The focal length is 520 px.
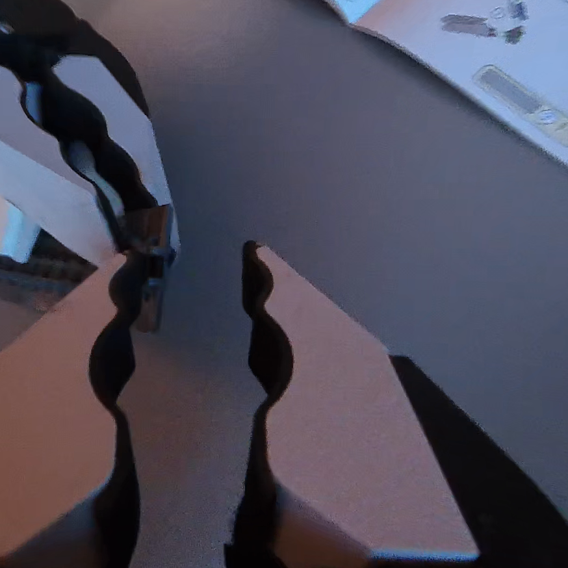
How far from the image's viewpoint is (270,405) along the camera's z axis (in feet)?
0.280

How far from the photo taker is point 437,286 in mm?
204

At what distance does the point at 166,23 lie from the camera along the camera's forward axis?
0.975 feet

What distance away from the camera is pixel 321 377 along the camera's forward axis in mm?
92

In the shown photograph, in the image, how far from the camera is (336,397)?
0.089 metres

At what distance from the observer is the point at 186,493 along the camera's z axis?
200 millimetres

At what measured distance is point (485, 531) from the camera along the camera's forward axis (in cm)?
7.0

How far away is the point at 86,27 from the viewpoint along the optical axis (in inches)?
8.73
